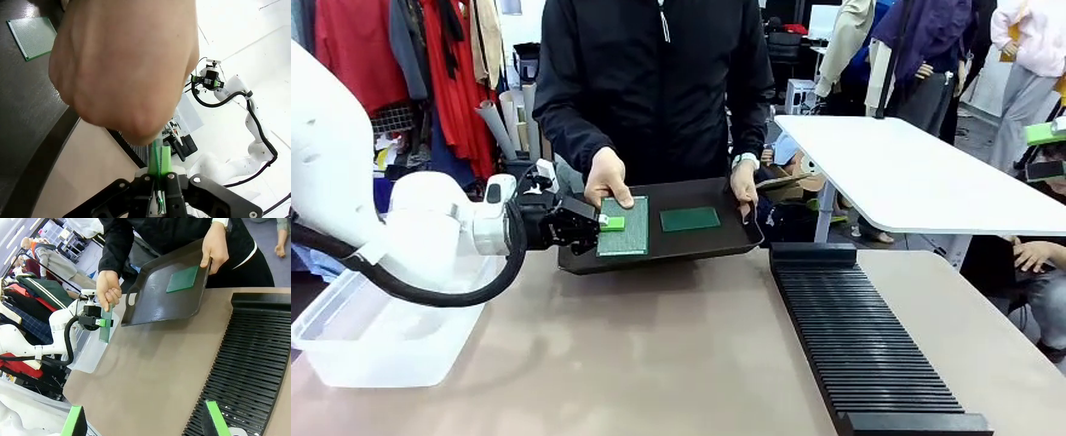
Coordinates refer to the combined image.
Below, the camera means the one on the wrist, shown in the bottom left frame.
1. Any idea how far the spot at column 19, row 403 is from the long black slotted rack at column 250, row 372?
1987 millimetres
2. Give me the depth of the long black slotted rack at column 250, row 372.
443 millimetres
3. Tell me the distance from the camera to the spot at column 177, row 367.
629 millimetres
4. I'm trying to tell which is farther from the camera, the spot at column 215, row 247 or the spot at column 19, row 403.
the spot at column 19, row 403
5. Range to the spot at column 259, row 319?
491 millimetres
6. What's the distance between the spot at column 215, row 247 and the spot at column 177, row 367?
356 millimetres
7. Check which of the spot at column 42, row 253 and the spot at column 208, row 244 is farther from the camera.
the spot at column 42, row 253
